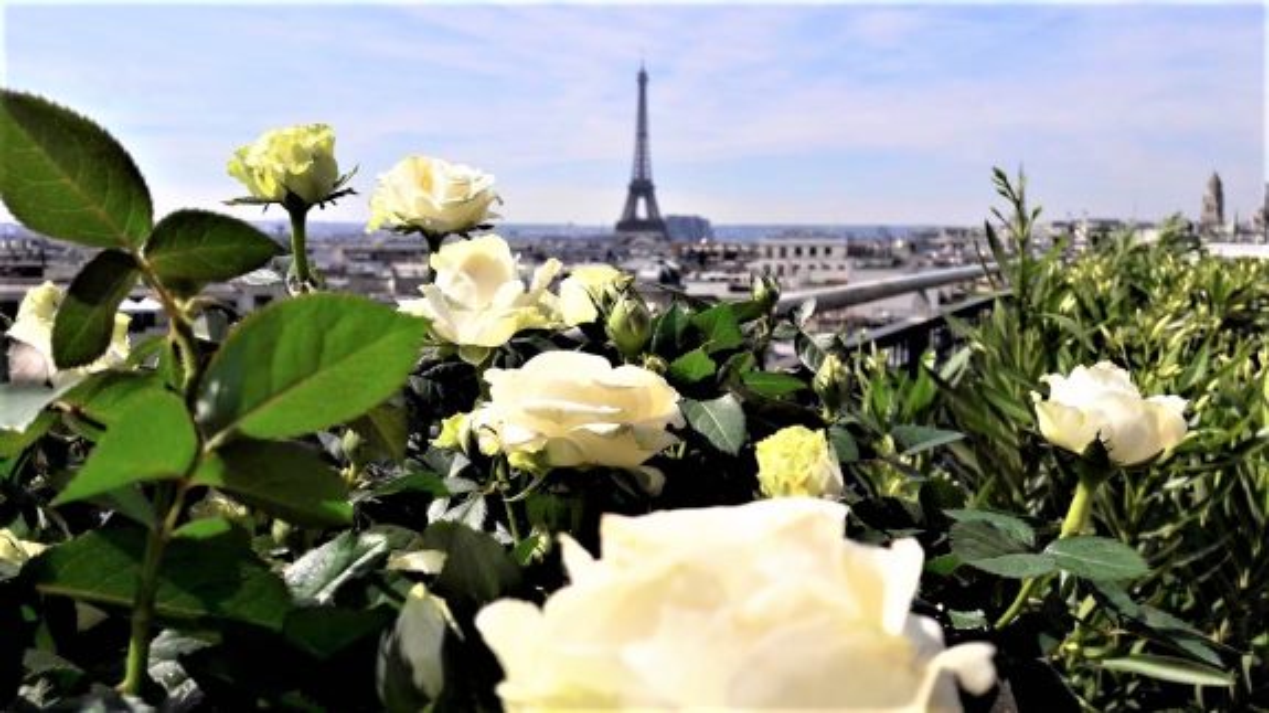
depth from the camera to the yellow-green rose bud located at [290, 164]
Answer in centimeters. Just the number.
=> 85.3
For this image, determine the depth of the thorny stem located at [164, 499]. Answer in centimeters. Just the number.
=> 50.8
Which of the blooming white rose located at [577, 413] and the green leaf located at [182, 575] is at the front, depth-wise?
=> green leaf
